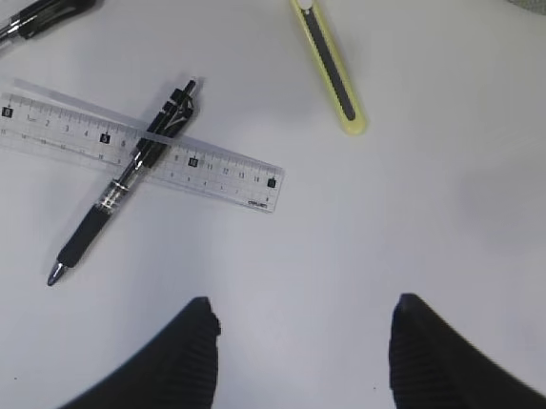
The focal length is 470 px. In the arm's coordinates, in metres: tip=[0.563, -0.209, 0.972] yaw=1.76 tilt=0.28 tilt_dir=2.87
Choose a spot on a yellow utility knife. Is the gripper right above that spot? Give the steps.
Yellow utility knife: pixel (328, 61)
Going straight down, the gripper lands at: (260, 200)
Offset right in the image ≈ 0.043 m
Offset up in the image ≈ 0.085 m
Image right, in the arm's axes = (cos(yaw), sin(yaw)) = (cos(1.76), sin(1.76)) = (-0.188, 0.982)
Image up, in the arm's axes = (-sin(yaw), cos(yaw)) = (-0.982, -0.188)
Move = offset right × image right + offset up × image up = 0.043 × (-0.188, 0.982) + 0.085 × (-0.982, -0.188) = (-0.092, 0.026) m
New position = tip + move = (0.563, -0.209) + (-0.092, 0.026) = (0.471, -0.183) m
Distance to move = √((-0.092)² + 0.026²) = 0.096 m
Lined up (within 0.02 m)? 0.096 ≥ 0.02, so no
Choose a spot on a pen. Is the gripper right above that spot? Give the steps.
Pen: pixel (171, 119)
Going straight down, the gripper lands at: (260, 200)
Offset right in the image ≈ -0.052 m
Offset up in the image ≈ 0.050 m
Image right, in the arm's axes = (cos(yaw), sin(yaw)) = (cos(1.76), sin(1.76)) = (-0.188, 0.982)
Image up, in the arm's axes = (-sin(yaw), cos(yaw)) = (-0.982, -0.188)
Move = offset right × image right + offset up × image up = -0.052 × (-0.188, 0.982) + 0.050 × (-0.982, -0.188) = (-0.039, -0.060) m
New position = tip + move = (0.563, -0.209) + (-0.039, -0.060) = (0.524, -0.269) m
Distance to move = √((-0.039)² + (-0.060)²) = 0.072 m
Lined up (within 0.02 m)? 0.072 ≥ 0.02, so no
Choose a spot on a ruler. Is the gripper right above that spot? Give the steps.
Ruler: pixel (35, 128)
Going straight down, the gripper lands at: (260, 200)
Offset right in the image ≈ -0.123 m
Offset up in the image ≈ 0.045 m
Image right, in the arm's axes = (cos(yaw), sin(yaw)) = (cos(1.76), sin(1.76)) = (-0.188, 0.982)
Image up, in the arm's axes = (-sin(yaw), cos(yaw)) = (-0.982, -0.188)
Move = offset right × image right + offset up × image up = -0.123 × (-0.188, 0.982) + 0.045 × (-0.982, -0.188) = (-0.021, -0.129) m
New position = tip + move = (0.563, -0.209) + (-0.021, -0.129) = (0.542, -0.338) m
Distance to move = √((-0.021)² + (-0.129)²) = 0.131 m
Lined up (within 0.02 m)? 0.131 ≥ 0.02, so no
